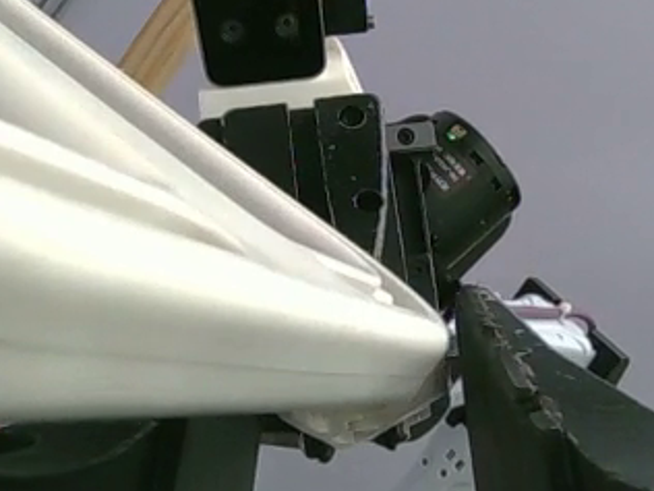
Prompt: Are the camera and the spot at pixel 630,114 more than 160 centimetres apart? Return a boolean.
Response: False

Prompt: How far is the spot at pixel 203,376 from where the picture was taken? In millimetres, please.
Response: 81 millimetres.

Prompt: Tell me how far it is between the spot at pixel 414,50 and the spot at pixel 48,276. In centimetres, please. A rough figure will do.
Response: 94 centimetres.

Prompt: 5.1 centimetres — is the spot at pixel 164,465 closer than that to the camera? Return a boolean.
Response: False

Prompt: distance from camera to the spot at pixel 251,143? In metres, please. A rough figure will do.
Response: 0.24 metres.

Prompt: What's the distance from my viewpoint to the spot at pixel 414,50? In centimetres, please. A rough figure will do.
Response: 96 centimetres.

